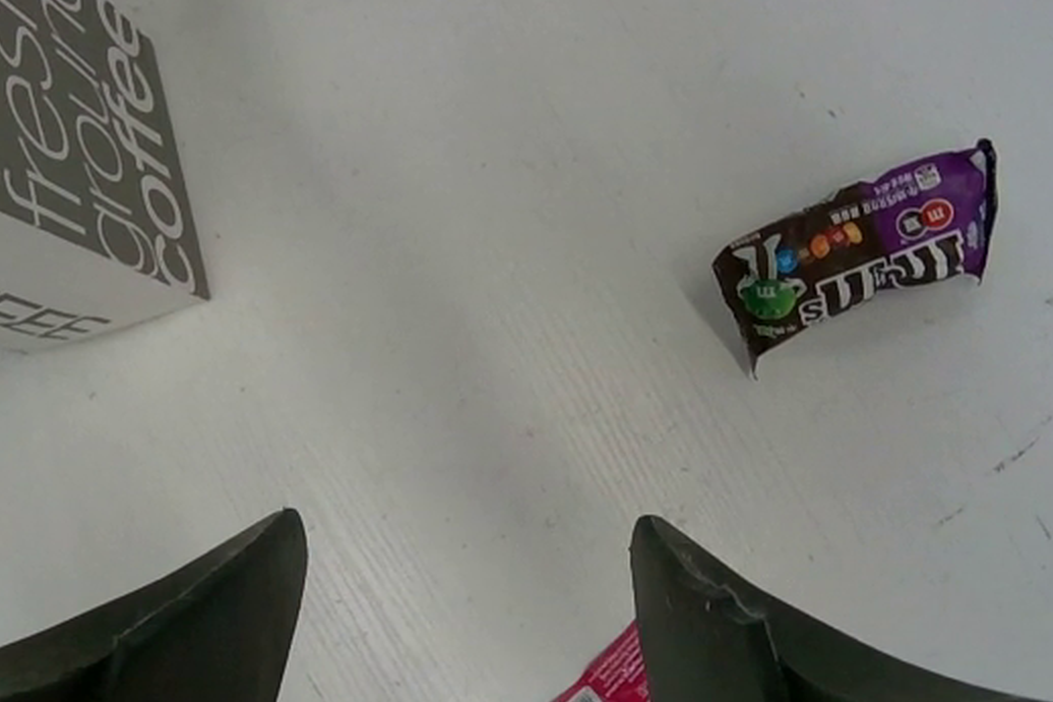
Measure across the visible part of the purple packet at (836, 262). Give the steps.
True size ≈ 10.9 cm
Edges: (728, 306), (996, 200)
Apparent size = sqrt((996 - 728)^2 + (306 - 200)^2) = 288 px
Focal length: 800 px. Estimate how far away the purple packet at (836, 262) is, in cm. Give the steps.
Depth = focal length * true size / apparent size = 800 * 10.9 / 288 = 30.3 cm
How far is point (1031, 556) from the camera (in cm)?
33.8
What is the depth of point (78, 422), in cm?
37.0
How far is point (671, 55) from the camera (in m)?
0.35
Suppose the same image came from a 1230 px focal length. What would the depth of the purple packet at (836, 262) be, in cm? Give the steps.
Depth = focal length * true size / apparent size = 1230 * 10.9 / 288 = 46.6 cm
